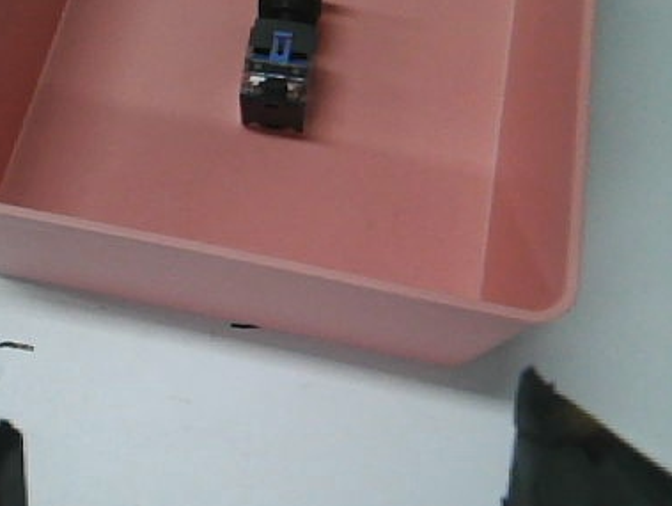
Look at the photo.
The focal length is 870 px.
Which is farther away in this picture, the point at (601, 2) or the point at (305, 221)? The point at (601, 2).
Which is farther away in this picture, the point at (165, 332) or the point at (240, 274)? The point at (165, 332).
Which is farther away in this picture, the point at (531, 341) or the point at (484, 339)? The point at (531, 341).
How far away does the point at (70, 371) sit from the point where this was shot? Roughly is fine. 36cm.
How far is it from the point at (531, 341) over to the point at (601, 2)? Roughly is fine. 18cm.
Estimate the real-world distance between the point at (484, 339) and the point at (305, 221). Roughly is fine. 11cm.
